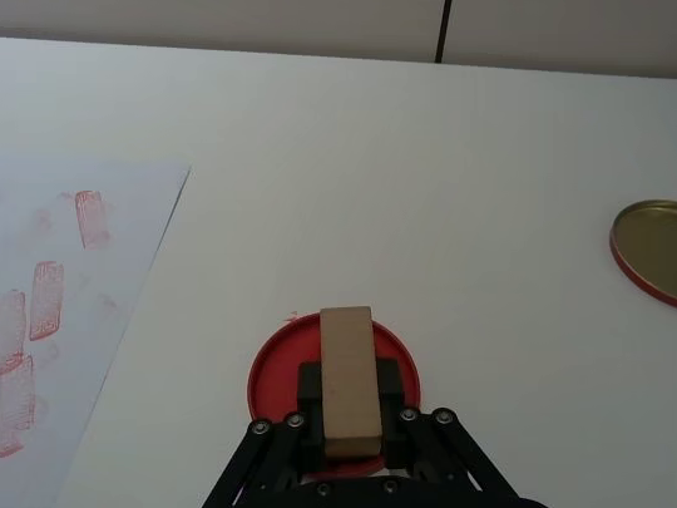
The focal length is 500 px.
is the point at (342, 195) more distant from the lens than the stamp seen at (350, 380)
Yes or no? yes
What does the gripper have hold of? It is holding a tan rectangular block.
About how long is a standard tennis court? A standard tennis court is about 23.8 metres long.
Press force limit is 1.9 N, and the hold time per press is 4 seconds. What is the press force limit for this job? The press force limit is 1.9 N.
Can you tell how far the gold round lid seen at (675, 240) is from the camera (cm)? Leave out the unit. 23.3
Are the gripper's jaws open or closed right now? The jaws are closed on an object.
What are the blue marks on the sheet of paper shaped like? The marks on the paper are red rather than blue, and they are roughly rectangular.
